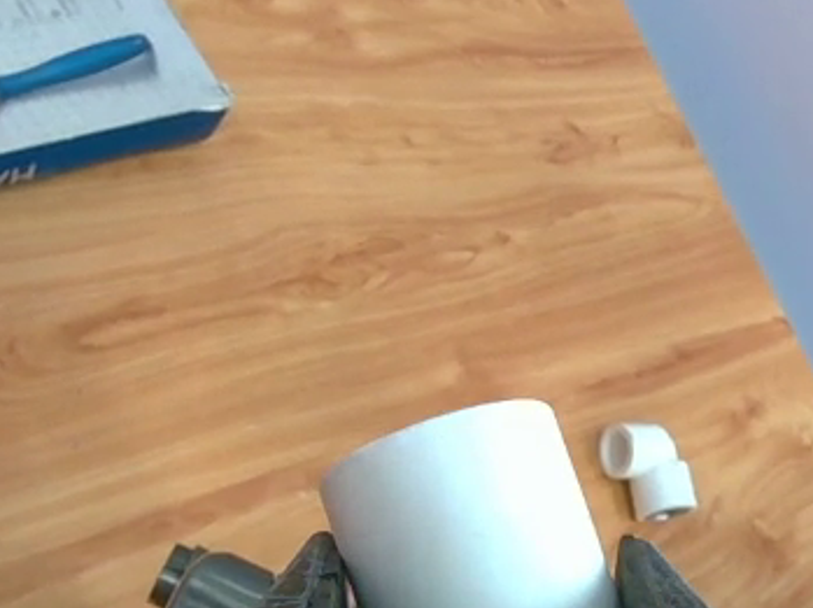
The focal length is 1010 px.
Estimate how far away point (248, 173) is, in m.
0.538
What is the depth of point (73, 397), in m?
0.438
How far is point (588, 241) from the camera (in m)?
0.692
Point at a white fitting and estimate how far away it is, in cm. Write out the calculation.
Location: (634, 446)
Endpoints: (599, 450), (676, 450)
Size in the image = 676 - 599 = 77 px
Physical size ≈ 4.6 cm
Distance = focal length · physical size / size in the image = 1010 · 4.6 / 77 = 60.3 cm
